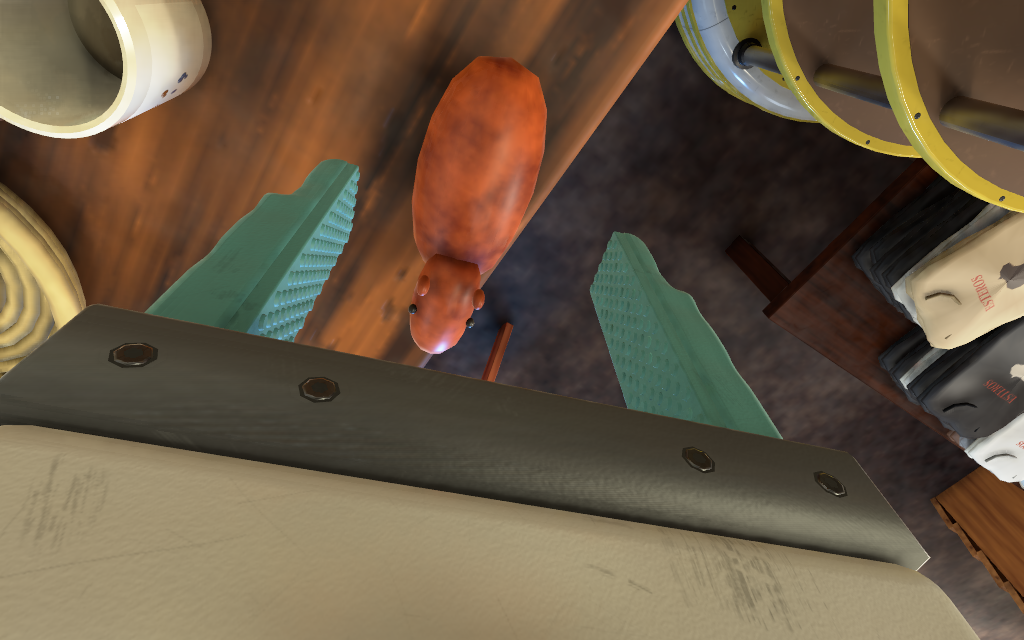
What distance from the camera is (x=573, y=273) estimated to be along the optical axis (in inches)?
52.85

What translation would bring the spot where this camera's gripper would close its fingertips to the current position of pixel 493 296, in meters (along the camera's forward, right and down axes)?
(1.180, -0.035, -0.029)

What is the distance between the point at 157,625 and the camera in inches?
1.61

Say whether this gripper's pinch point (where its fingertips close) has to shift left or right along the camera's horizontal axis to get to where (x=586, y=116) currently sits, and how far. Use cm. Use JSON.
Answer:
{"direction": "right", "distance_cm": 4.5}

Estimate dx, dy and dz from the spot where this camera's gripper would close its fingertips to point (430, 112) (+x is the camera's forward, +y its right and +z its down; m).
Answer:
(0.077, -0.028, -0.068)

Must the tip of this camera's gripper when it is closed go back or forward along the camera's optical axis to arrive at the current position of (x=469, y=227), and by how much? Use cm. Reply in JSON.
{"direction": "forward", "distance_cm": 3.4}

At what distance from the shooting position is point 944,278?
866 millimetres

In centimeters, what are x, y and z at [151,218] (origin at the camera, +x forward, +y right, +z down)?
(27.9, -18.0, -5.1)

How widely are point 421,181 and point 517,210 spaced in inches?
1.55

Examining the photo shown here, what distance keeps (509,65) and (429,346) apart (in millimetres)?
117

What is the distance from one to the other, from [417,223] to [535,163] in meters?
0.05

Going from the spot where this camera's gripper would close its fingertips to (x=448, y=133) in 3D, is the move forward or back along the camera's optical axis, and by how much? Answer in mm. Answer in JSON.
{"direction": "forward", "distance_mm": 23}

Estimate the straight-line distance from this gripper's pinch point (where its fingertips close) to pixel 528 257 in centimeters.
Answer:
113.8

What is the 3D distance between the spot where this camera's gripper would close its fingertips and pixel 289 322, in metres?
0.08

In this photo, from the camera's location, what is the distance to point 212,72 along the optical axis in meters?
0.25

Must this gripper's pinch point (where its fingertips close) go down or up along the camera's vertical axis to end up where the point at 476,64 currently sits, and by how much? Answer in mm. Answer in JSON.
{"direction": "up", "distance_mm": 65}

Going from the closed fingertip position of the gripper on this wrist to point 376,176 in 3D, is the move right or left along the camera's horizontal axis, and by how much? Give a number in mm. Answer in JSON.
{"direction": "left", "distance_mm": 57}

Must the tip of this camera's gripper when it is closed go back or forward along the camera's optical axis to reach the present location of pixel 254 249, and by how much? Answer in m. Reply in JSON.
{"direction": "back", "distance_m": 0.073}

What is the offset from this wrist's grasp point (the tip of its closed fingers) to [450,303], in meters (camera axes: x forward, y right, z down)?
(0.044, -0.015, 0.022)

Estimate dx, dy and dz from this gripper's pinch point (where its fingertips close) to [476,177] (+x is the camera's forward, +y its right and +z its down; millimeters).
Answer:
(24, -4, -24)
